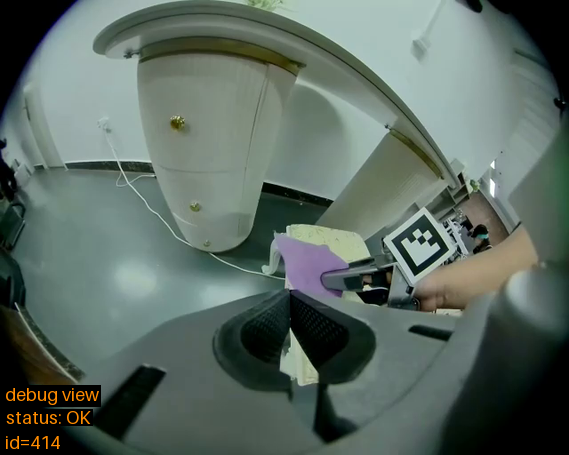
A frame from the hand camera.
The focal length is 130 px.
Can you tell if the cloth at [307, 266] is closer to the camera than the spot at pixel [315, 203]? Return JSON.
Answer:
{"answer": true}
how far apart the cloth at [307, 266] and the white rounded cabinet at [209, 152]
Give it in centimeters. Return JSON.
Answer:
{"answer_cm": 28.7}
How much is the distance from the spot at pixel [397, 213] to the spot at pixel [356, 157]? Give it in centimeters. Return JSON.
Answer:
{"answer_cm": 47.0}
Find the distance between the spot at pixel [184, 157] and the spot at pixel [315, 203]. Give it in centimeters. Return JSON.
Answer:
{"answer_cm": 95.9}
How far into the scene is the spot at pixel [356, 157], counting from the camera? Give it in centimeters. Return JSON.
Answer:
{"answer_cm": 74.7}
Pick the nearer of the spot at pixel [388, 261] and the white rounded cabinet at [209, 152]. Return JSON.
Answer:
{"answer": "spot at pixel [388, 261]"}
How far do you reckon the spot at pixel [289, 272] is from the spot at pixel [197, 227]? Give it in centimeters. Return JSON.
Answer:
{"answer_cm": 36.2}
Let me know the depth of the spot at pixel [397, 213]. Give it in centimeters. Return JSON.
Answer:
{"answer_cm": 47.5}
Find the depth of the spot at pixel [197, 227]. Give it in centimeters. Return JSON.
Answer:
{"answer_cm": 40.8}
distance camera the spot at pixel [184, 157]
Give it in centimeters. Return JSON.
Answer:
{"answer_cm": 21.1}
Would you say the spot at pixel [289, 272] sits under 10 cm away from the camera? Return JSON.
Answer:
{"answer": false}
